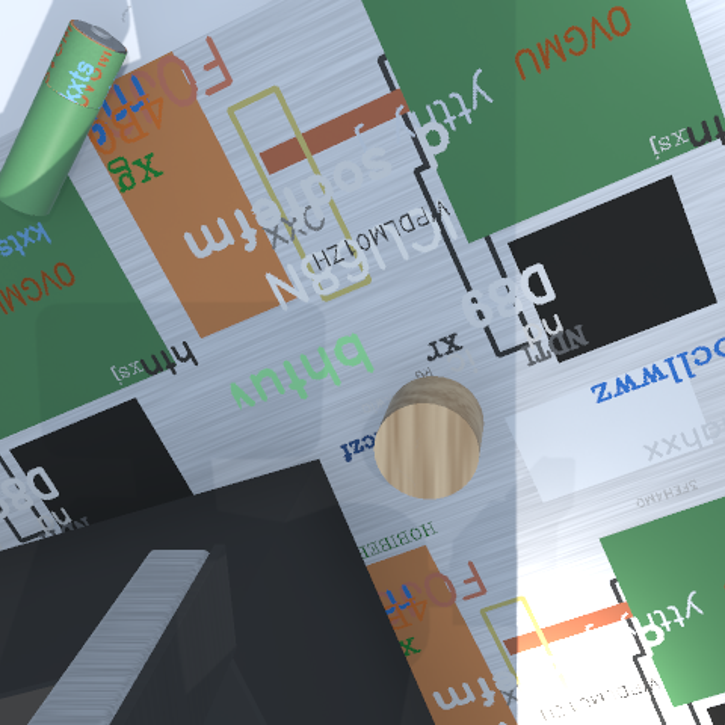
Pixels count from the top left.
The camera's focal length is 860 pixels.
Centering the claw on the battery means moving it 120 mm left and 53 mm up.
In the pointing direction, the distance still to close between the jaws and the spot at (680, 518) is 135 mm.
In the plane at right angles to the fingers, the tool must move to align with the spot at (443, 600) by 26 mm left and 94 mm down.
